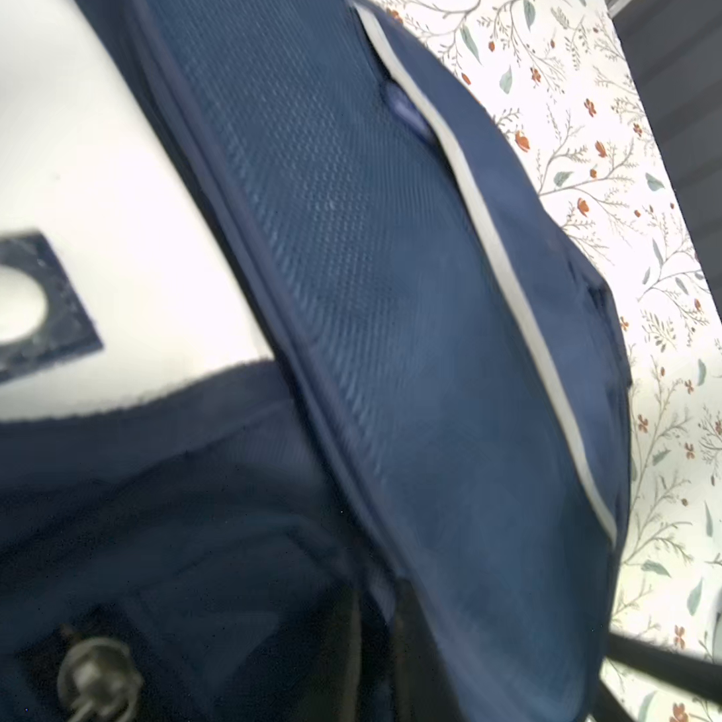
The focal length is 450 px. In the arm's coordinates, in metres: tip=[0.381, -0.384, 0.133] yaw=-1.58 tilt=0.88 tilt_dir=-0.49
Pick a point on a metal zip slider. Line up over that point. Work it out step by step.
Metal zip slider: at (97, 703)
Going straight down, the gripper lands at: (369, 608)
Offset right in the picture ≈ -0.049 m
Offset up in the picture ≈ -0.006 m
Picture right, in the arm's axes = (cos(yaw), sin(yaw)) = (cos(-1.58), sin(-1.58)) = (-0.009, -1.000)
Picture up, in the arm's axes = (-sin(yaw), cos(yaw)) = (1.000, -0.009)
Move = offset right × picture right + offset up × picture up = -0.049 × (-0.009, -1.000) + (-0.006) × (1.000, -0.009) = (-0.006, 0.049) m
New position = tip + move = (0.381, -0.384) + (-0.006, 0.049) = (0.375, -0.335) m
Distance to move = √((-0.006)² + 0.049²) = 0.049 m
Lined up to begin with (within 0.02 m)? 0.049 ≥ 0.02, so no
